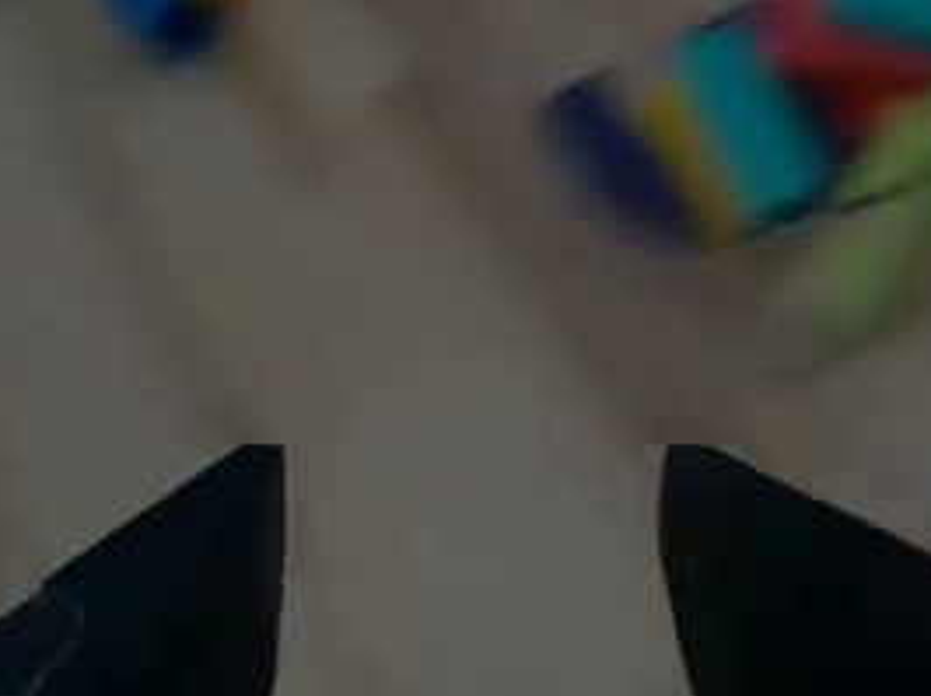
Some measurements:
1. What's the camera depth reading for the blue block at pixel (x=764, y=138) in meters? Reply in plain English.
The depth is 0.359 metres.
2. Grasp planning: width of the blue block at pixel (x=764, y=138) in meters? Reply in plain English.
About 0.032 metres across.
